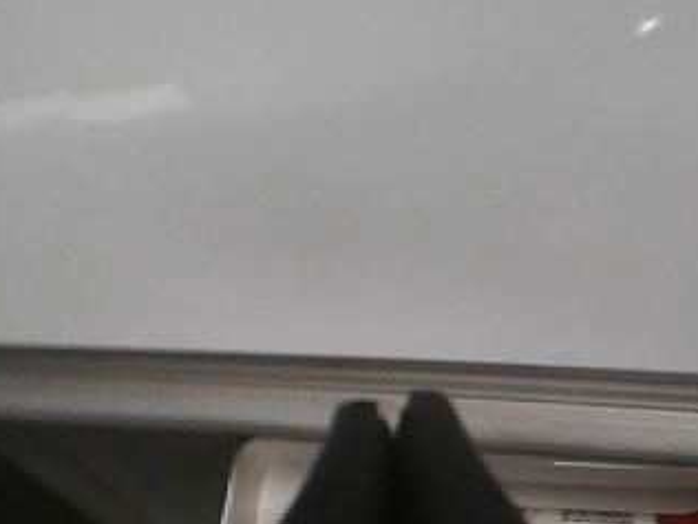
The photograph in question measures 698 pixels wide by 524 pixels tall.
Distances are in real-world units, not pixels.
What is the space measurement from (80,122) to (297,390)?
0.263 ft

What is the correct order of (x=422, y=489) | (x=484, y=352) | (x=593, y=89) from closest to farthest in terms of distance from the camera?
(x=422, y=489) → (x=593, y=89) → (x=484, y=352)

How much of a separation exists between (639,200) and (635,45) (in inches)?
1.24

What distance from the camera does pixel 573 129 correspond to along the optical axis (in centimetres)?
21.6

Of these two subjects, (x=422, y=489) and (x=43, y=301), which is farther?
(x=43, y=301)

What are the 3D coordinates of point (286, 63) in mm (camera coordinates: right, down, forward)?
(-14, -43, 233)

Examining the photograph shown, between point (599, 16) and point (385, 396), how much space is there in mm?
97

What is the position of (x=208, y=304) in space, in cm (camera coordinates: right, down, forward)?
(-3.3, 1.0, 25.9)

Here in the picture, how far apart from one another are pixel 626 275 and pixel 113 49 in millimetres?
124

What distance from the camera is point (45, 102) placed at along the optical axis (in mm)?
256

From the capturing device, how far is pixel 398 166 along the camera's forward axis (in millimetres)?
232

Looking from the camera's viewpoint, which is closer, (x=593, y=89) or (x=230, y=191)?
(x=593, y=89)

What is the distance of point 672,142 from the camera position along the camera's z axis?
8.29 inches

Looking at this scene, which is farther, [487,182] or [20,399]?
[20,399]

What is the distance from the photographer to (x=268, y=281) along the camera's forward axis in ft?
0.824

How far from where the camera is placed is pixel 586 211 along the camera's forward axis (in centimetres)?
22.1

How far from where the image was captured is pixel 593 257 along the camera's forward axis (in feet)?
0.734

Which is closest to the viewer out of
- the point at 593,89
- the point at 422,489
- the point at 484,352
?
the point at 422,489

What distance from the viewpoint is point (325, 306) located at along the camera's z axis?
0.248 m

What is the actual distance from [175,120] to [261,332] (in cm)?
5.3

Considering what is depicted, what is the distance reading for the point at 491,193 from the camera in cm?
22.7

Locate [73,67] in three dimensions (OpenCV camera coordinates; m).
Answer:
(-0.063, -0.045, 0.251)

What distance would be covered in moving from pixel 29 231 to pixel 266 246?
0.062 meters
